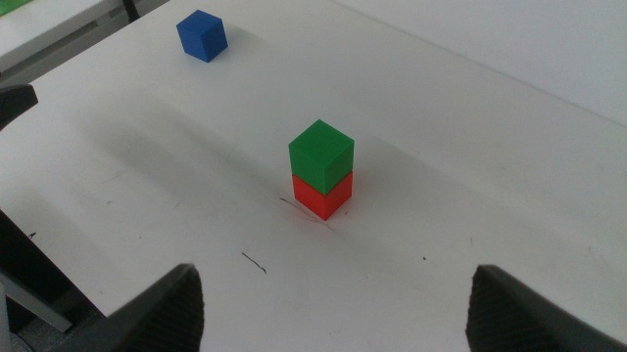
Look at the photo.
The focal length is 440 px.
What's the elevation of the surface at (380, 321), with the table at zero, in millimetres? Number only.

0

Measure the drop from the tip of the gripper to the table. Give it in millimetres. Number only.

334

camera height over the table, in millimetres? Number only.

448

